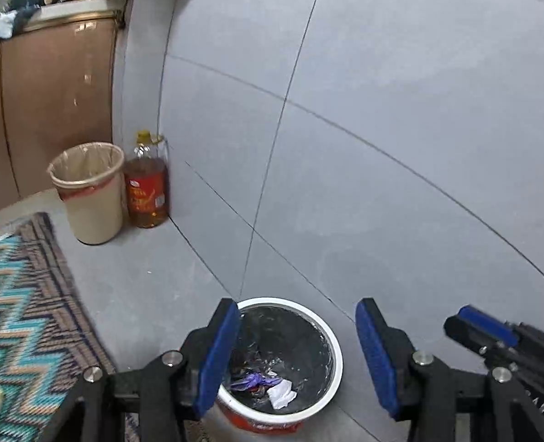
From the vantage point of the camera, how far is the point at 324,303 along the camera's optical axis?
1.811 ft

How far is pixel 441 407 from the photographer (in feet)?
0.16

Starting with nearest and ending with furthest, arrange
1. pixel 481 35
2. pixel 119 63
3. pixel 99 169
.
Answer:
1. pixel 481 35
2. pixel 119 63
3. pixel 99 169

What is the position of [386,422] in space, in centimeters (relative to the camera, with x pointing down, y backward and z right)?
(48.8, -50.7, 26.5)

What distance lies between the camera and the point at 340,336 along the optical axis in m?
0.55

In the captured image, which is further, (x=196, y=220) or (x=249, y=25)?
(x=196, y=220)

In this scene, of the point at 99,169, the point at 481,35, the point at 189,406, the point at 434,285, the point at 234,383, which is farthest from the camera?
the point at 99,169

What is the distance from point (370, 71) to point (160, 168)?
30.69 inches

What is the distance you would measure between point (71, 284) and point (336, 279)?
43.3 centimetres

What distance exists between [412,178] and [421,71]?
0.486ft

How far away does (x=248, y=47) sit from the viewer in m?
0.50

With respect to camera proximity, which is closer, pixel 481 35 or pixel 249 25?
pixel 481 35

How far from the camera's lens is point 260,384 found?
550 millimetres

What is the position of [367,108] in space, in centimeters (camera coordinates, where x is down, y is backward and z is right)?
(-16.3, -36.3, 13.4)

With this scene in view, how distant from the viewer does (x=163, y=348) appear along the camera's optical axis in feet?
2.18

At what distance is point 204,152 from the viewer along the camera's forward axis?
28.63 inches

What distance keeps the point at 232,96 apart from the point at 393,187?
406 millimetres

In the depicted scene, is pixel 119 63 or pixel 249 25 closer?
pixel 249 25

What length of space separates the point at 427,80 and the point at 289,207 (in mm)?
343

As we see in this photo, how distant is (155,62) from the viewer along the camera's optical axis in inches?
30.44

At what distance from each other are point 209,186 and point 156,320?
1.349 ft

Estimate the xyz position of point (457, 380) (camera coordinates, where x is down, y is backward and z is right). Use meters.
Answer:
(0.047, -0.059, 0.053)

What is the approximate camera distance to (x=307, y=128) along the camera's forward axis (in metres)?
0.45
